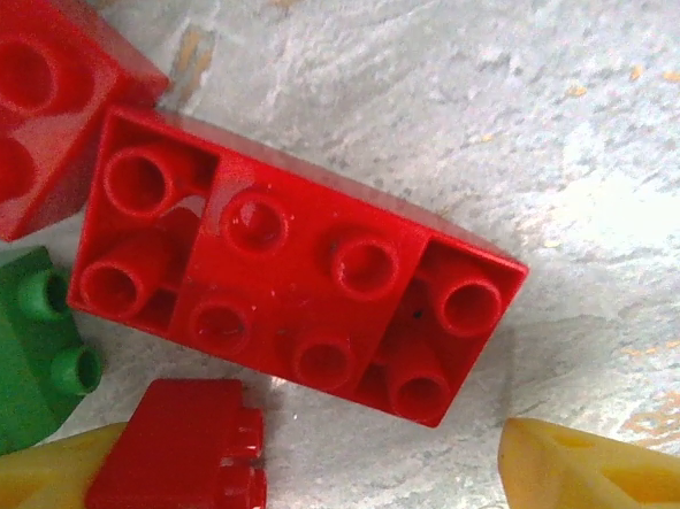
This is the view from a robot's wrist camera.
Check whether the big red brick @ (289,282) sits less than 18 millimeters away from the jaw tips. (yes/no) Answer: No
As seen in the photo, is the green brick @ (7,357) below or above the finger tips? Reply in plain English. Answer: The green brick @ (7,357) appears above the finger tips in the photo.
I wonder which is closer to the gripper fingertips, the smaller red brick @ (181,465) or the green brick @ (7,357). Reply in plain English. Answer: Relative to the fingertips, the closer of the smaller red brick @ (181,465) and the green brick @ (7,357) is the smaller red brick.
